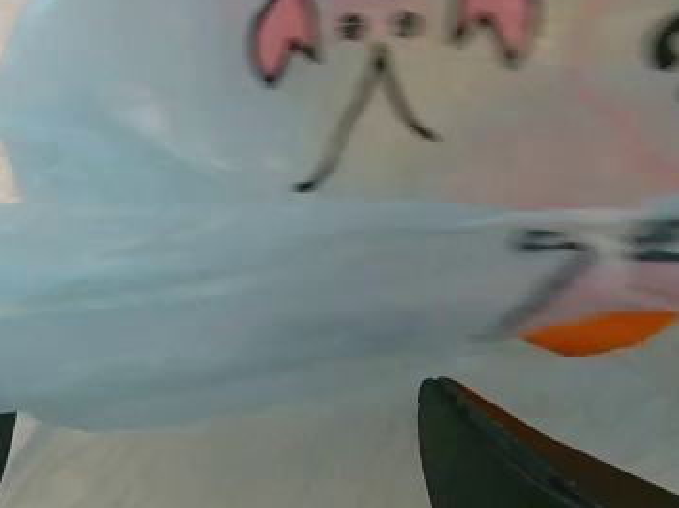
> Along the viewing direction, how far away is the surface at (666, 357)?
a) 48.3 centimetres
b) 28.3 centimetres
b
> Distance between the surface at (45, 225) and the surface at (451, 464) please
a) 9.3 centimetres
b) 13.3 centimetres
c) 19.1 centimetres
c
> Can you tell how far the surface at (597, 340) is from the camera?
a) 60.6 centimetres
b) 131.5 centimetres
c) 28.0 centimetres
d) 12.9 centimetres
c
